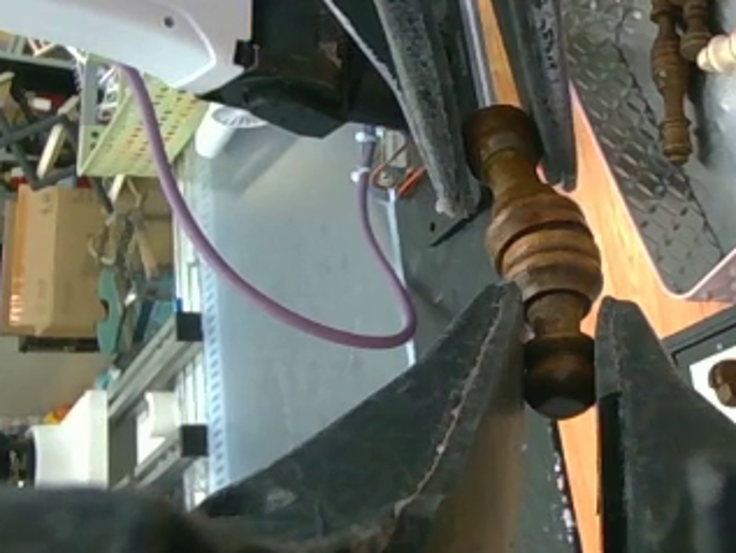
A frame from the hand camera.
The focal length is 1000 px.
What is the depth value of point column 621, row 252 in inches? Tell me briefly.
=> 18.5 inches from the camera.
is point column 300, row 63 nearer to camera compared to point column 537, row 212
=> no
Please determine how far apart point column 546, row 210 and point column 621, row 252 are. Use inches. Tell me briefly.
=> About 12.9 inches, straight-line.
